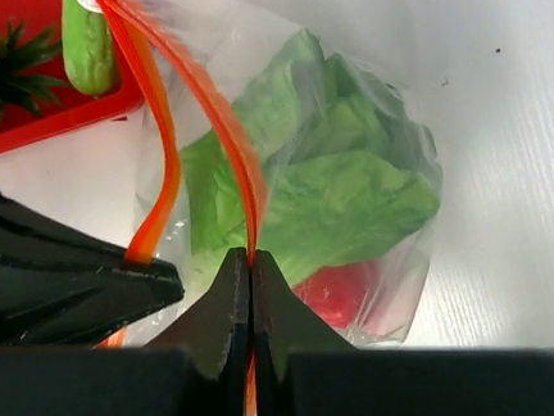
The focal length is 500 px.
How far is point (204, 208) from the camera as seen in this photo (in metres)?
0.217

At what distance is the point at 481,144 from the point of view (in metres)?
0.331

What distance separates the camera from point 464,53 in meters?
0.325

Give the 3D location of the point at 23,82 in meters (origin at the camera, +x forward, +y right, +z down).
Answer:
(0.370, -0.193, -0.095)

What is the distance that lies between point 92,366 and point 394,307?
32.4 cm

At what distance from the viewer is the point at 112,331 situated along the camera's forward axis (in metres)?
0.209

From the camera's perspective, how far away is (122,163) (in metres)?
0.409

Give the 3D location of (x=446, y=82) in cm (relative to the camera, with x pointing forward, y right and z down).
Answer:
(33.1, 11.1, -8.2)

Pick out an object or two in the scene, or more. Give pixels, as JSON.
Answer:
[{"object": "red tomato", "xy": [344, 292]}, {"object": "green lettuce", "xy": [335, 172]}]

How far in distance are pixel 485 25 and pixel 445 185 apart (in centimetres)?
10.5

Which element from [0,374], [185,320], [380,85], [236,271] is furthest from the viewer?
[380,85]

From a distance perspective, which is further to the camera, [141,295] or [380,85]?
[380,85]

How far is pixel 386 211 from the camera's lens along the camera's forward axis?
0.253 m

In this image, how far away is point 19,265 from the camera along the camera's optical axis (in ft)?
0.563

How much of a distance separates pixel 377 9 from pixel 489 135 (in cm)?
11.1

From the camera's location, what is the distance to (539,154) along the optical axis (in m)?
0.323

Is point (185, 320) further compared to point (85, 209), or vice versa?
point (85, 209)

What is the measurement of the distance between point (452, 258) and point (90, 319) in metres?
0.244
